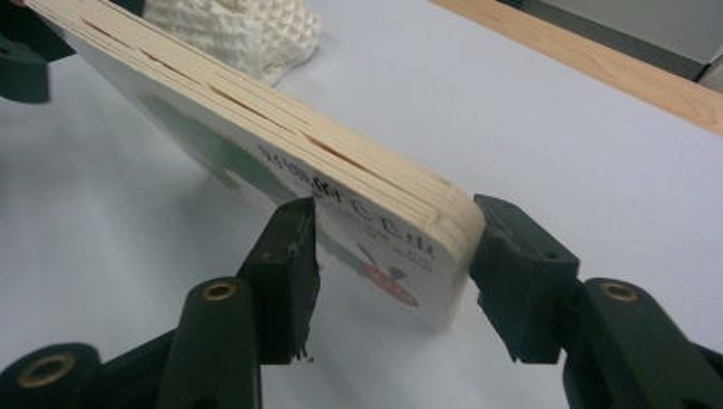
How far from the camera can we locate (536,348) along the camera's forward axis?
0.07 metres

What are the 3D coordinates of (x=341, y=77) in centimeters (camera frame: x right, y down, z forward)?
(-1.6, -10.8, 31.6)

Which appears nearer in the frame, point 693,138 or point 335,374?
point 335,374

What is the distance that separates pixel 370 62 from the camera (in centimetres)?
33.0

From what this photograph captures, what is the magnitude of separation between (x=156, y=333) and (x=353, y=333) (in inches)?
3.85

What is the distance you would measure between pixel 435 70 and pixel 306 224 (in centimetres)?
27.4

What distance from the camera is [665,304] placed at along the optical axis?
184 millimetres

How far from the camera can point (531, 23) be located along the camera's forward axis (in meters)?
0.41

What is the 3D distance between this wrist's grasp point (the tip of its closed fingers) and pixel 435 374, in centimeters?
9.2

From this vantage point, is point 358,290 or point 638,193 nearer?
point 358,290

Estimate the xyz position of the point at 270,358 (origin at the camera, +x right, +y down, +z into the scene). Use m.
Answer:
(-0.018, 0.030, 0.072)

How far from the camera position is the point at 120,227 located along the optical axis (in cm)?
22.3

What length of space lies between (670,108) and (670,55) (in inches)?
61.78

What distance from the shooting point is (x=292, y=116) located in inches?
3.32

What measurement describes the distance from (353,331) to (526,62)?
10.99 inches

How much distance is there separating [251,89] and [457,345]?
14.6 centimetres

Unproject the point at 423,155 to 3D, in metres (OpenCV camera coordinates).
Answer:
(0.043, -0.033, 0.254)

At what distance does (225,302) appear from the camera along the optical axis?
2.47 inches

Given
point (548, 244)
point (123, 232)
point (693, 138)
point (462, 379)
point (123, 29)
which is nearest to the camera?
point (548, 244)

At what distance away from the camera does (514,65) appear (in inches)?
12.69

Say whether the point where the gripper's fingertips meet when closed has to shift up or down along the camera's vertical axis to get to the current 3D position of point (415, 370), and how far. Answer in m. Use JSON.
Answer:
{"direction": "down", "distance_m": 0.069}

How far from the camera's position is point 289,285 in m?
0.07

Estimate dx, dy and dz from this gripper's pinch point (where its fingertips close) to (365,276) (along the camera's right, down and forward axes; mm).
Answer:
(-6, 29, 70)

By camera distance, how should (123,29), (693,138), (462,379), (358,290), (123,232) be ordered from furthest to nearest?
(693,138) > (123,232) > (358,290) > (462,379) > (123,29)

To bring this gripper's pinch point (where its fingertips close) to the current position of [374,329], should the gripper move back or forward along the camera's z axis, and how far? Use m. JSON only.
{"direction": "forward", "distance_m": 0.068}

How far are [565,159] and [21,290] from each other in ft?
1.10
